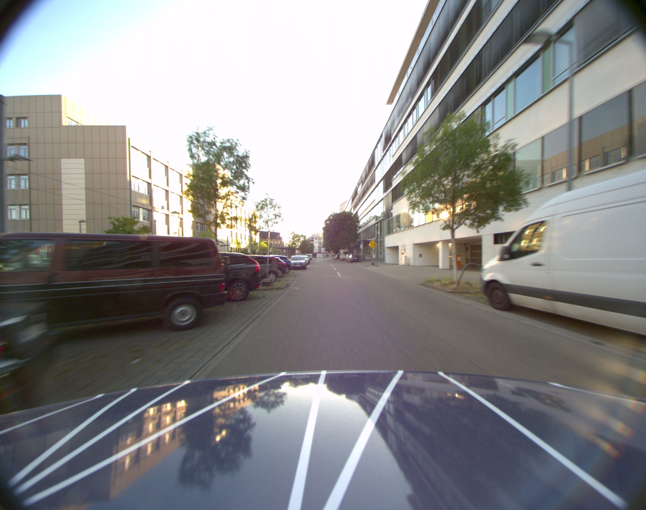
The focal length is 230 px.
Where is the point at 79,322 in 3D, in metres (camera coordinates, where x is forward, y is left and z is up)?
(3.76, 4.06, -1.07)

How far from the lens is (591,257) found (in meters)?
3.57

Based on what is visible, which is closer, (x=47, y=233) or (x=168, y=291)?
(x=168, y=291)

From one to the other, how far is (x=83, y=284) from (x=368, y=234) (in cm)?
4530

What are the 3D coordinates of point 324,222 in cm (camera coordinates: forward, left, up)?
(4781, -8, 732)

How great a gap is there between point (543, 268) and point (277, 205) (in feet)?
63.3

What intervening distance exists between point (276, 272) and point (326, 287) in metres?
3.33

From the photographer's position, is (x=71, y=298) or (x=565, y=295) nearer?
(x=71, y=298)

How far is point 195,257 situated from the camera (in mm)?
5901

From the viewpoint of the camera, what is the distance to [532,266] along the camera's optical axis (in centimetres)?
461

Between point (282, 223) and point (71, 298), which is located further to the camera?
point (282, 223)

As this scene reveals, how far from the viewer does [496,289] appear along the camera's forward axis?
5731 mm

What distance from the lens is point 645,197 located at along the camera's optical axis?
304cm

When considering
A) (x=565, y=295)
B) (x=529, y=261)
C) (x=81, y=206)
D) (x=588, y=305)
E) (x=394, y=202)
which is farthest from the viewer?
(x=81, y=206)

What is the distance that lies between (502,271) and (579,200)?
203 cm

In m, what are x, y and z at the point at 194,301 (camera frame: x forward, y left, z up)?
(4.69, 2.70, -0.90)

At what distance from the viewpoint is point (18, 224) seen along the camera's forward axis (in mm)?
34696

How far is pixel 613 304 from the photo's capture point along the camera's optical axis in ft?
10.7

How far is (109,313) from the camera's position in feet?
12.8

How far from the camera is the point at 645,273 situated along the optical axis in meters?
2.95

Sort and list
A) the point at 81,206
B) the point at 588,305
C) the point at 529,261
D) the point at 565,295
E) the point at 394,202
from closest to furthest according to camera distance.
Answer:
the point at 588,305 < the point at 565,295 < the point at 529,261 < the point at 394,202 < the point at 81,206

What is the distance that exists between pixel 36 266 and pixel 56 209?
48467mm

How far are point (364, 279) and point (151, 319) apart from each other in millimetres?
11256
